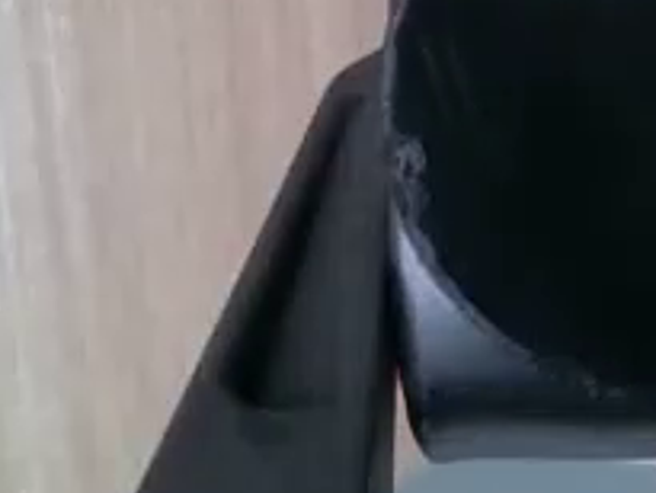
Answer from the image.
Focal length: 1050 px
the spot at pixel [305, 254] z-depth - 4 in
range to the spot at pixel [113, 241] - 14 in
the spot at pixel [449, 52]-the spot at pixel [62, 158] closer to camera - The spot at pixel [449, 52]
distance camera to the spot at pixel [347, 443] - 3 in
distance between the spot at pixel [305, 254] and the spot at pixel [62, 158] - 10 in
